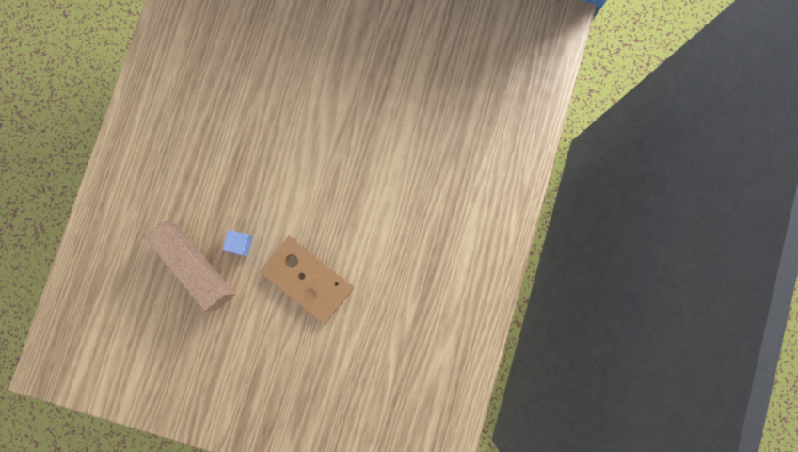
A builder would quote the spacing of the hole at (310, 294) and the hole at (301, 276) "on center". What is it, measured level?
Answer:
About 1.3 inches.
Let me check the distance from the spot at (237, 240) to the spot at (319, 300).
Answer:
About 6.1 inches.
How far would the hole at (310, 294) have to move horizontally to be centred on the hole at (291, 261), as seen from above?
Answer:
About 2.4 inches.
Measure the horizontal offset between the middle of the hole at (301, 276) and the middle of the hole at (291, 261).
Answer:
About 1.1 inches.
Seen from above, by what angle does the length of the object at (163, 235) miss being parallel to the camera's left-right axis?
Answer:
About 49 deg.
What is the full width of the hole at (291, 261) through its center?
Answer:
About 0.8 inches.
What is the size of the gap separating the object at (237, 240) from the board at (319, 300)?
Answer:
About 1.3 inches.
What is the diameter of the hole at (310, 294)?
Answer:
About 0.8 inches.
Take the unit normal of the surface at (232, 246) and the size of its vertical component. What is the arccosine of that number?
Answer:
About 0 deg.
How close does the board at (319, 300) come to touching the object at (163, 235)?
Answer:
About 2.0 inches.
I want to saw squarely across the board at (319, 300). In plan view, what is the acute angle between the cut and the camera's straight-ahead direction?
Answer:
About 38 deg.
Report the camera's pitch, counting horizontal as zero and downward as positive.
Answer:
About 84 deg.
